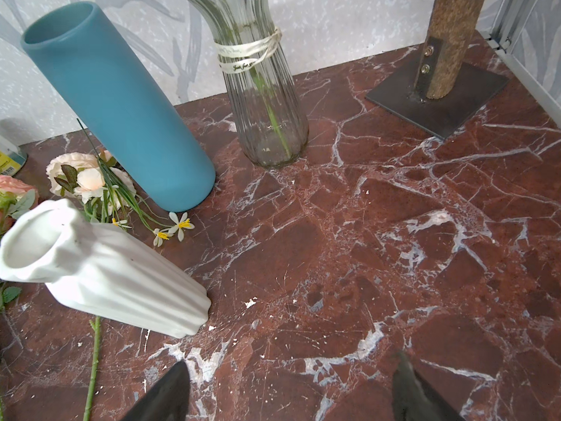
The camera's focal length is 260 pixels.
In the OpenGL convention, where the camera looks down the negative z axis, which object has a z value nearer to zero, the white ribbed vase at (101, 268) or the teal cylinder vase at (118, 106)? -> the white ribbed vase
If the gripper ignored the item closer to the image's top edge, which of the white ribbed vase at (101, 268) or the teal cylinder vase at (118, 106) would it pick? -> the white ribbed vase
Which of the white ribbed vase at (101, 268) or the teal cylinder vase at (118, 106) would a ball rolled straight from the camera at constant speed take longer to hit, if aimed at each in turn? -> the teal cylinder vase
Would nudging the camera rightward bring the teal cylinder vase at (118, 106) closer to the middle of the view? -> no
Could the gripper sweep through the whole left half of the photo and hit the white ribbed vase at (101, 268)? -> yes
